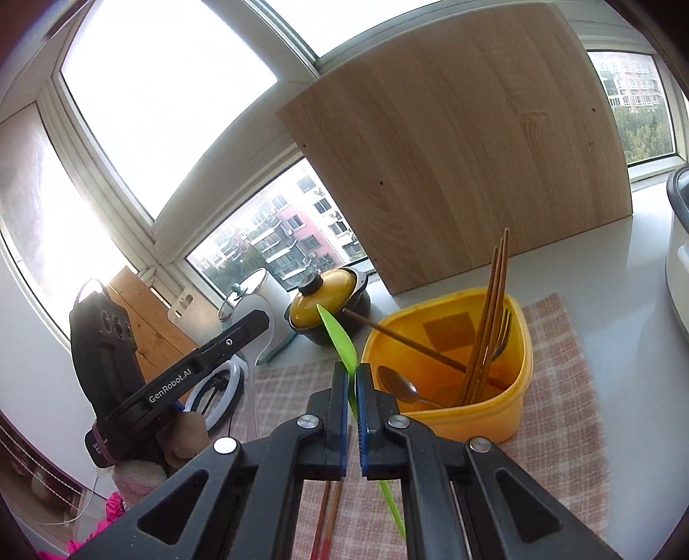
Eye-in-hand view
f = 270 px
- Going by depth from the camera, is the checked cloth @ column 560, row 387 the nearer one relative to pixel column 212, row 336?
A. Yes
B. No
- A.
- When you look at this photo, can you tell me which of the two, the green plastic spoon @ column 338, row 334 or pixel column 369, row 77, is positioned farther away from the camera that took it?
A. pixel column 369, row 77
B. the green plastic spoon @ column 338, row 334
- A.
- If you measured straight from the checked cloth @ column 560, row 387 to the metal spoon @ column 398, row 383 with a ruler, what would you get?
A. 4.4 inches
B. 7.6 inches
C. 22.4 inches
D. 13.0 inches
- B.
